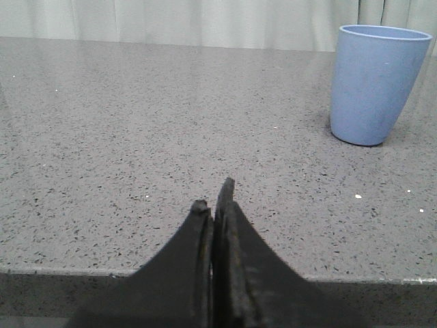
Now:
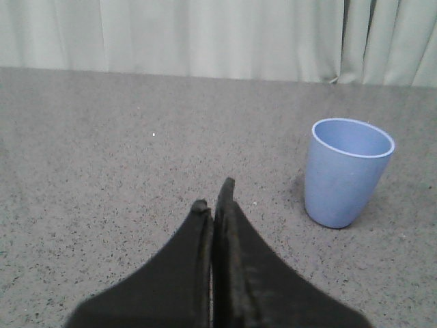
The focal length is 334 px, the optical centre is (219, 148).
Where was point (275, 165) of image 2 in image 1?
[295, 103]
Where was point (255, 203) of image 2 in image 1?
[275, 127]
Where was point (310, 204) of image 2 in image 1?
[337, 120]
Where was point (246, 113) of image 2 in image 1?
[261, 69]
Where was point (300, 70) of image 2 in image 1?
[315, 39]
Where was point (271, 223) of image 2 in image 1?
[294, 141]
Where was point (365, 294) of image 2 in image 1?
[408, 193]
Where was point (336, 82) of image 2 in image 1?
hidden
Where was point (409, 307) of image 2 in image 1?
out of view
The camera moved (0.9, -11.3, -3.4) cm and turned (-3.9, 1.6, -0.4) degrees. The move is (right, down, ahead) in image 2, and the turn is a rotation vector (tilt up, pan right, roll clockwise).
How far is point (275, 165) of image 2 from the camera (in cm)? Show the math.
Same point in image 1: (295, 103)
Lens distortion: small
Without the rotation = (295, 103) rotated by (3.9, -1.6, 0.4) degrees = (286, 80)
Disparity in y = 80 - 165 = -85 px
Pixels from centre = 80 - 148 = -68 px
Depth = (focal length * move down - pixels from centre * move ahead) / disparity = (334 * (-11.3) - (-68) * (-3.4)) / (-85) = (-3774.2 - 231.2) / (-85) = -4005.4 / (-85) = 47.1 cm
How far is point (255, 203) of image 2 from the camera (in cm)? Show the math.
Same point in image 1: (275, 127)
Lens distortion: small
Without the rotation = (275, 127) rotated by (3.9, -1.6, 0.4) degrees = (266, 105)
Disparity in y = 105 - 203 = -98 px
Pixels from centre = 105 - 148 = -43 px
Depth = (focal length * move down - pixels from centre * move ahead) / disparity = (334 * (-11.3) - (-43) * (-3.4)) / (-98) = (-3774.2 - 146.2) / (-98) = -3920.4 / (-98) = 40.0 cm
